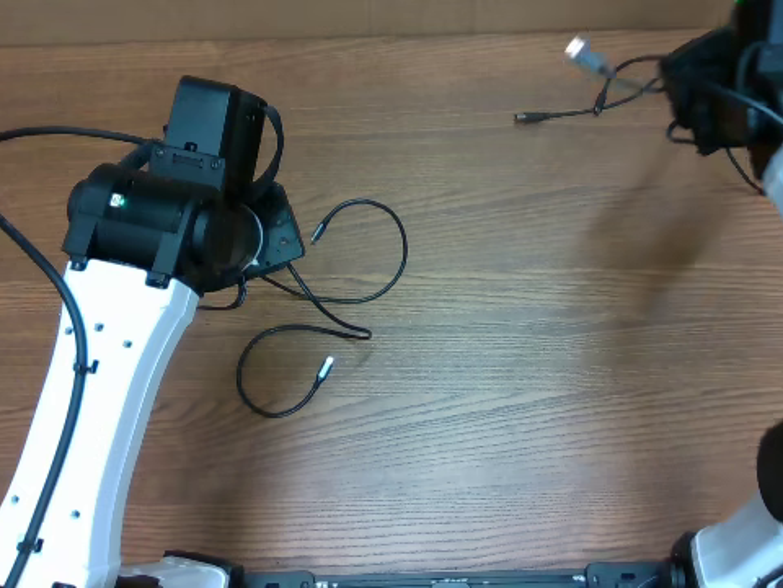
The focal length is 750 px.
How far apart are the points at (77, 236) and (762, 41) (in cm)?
50.6
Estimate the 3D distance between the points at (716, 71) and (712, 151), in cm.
8.3
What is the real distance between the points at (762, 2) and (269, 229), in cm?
41.8
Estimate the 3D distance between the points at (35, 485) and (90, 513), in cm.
3.2
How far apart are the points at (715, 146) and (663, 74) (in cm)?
8.4
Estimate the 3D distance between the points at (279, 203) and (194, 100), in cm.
13.7
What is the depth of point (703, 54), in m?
0.674
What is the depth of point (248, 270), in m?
0.605
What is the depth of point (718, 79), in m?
0.638
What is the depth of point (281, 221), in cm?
60.3
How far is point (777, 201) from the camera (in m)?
0.532
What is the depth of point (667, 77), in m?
0.687
